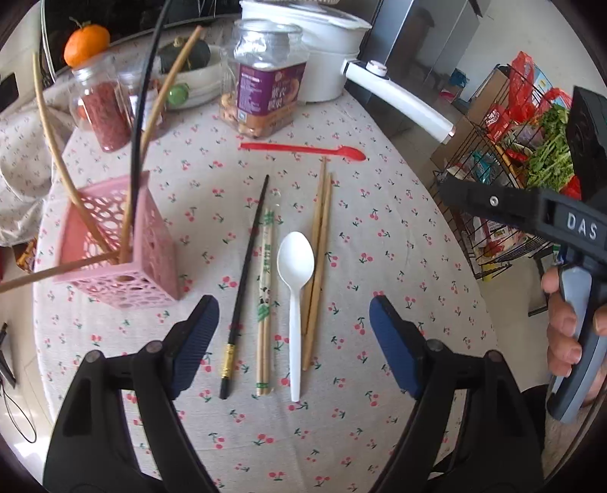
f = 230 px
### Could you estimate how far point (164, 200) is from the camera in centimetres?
23.8 cm

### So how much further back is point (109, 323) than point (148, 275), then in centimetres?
3.8 cm

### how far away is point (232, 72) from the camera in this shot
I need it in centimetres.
23.4 cm

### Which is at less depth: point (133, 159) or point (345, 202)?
Point (133, 159)

